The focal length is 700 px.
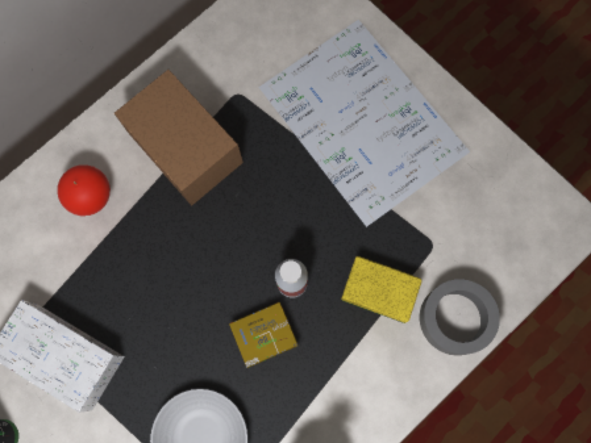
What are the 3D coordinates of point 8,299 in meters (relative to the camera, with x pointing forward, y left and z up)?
(1.097, 0.454, -0.123)

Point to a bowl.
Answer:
(199, 441)

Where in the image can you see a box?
(263,334)

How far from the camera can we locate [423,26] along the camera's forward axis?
2019 mm

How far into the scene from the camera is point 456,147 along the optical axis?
113.6 cm

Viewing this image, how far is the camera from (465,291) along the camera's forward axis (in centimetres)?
104.3

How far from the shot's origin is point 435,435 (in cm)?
177.3

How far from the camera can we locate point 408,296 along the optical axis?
104.9cm

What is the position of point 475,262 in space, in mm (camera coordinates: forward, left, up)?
(1098, -280, -63)

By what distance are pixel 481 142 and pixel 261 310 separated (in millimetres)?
448

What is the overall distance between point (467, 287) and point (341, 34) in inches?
18.61

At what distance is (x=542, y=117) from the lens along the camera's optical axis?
6.404ft

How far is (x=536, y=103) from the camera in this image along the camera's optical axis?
1962 mm

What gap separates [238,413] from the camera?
1.020 meters

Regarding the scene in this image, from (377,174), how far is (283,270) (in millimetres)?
254
